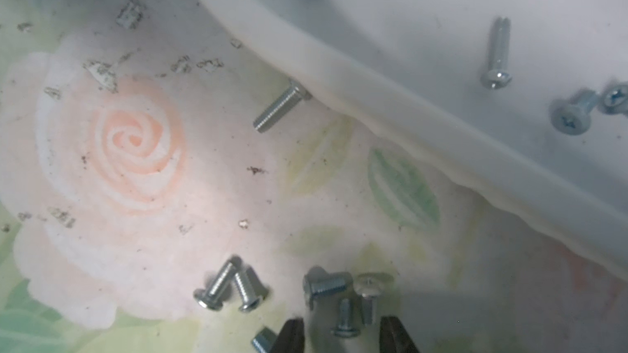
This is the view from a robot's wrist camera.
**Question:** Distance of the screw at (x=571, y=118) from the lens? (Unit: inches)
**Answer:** 4.1 in.

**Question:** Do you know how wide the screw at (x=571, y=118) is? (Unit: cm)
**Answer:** 1.1 cm.

